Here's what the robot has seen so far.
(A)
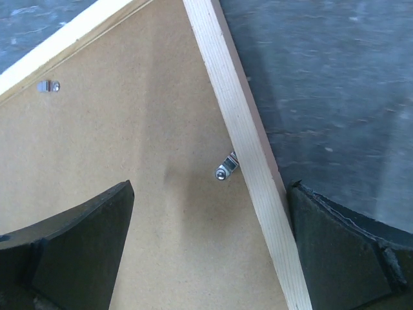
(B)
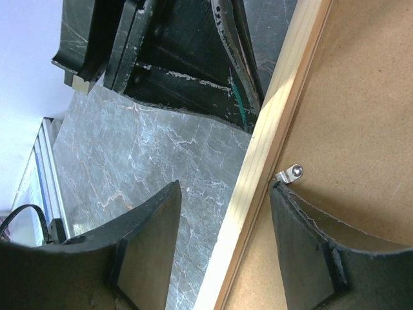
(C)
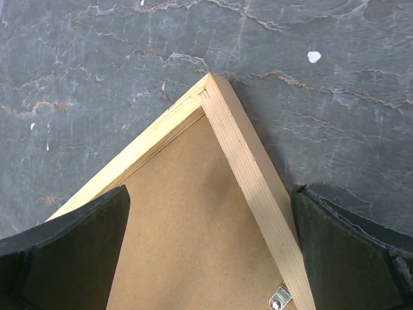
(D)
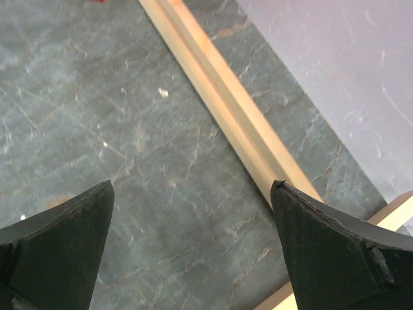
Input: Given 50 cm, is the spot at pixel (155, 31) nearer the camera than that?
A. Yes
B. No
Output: A. Yes
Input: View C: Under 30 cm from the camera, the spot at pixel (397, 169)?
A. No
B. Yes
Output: B. Yes
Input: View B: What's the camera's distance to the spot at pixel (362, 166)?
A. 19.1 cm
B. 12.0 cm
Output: B. 12.0 cm
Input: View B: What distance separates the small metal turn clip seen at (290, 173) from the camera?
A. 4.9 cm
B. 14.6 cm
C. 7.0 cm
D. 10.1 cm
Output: B. 14.6 cm
